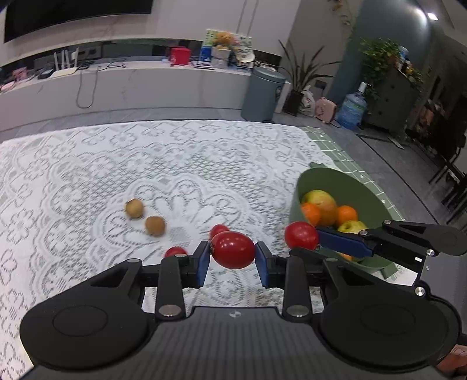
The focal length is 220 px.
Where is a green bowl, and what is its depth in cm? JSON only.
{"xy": [347, 191], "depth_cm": 36.1}
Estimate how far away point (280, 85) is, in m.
1.364
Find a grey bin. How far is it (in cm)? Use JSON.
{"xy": [266, 82], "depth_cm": 133.5}
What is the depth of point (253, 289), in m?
0.256
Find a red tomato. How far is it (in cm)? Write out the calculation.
Position in the image: (232, 250)
Endpoints: (232, 231), (232, 268)
Span in pixels = 268 - 231 = 37 px
Actual span ≈ 2.6 cm
Distance = focal length · actual span / span in pixels = 220 · 2.6 / 37 = 15.5 cm
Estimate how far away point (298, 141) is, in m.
0.583
